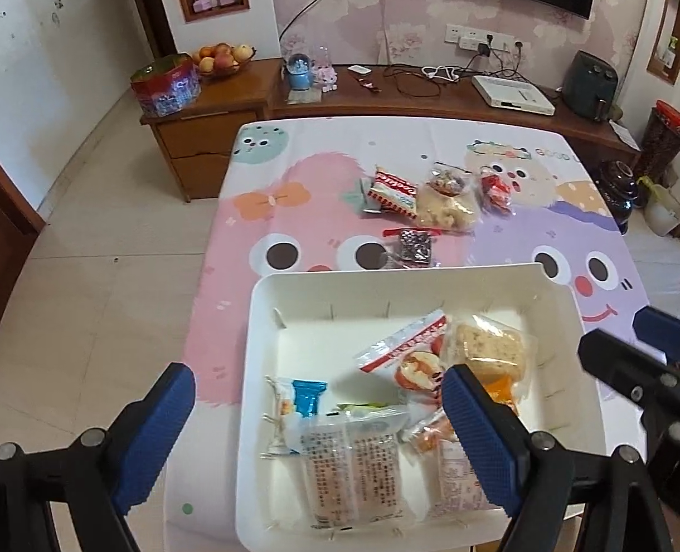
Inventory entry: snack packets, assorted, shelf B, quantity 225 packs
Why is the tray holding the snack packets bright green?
It isn't green; it's white.
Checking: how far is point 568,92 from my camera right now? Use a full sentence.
Point 568,92 has a depth from the camera of 119.3 centimetres.
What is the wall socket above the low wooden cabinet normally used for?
It supplies electricity to devices that are plugged into it.
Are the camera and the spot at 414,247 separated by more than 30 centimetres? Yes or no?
Yes
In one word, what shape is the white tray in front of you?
Rectangular
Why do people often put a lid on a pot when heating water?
A lid keeps the heat in, so the water boils faster.
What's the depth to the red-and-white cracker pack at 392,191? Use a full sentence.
In this image, the depth of the red-and-white cracker pack at 392,191 is roughly 43.0 centimetres.
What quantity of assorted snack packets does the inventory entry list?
225 packs
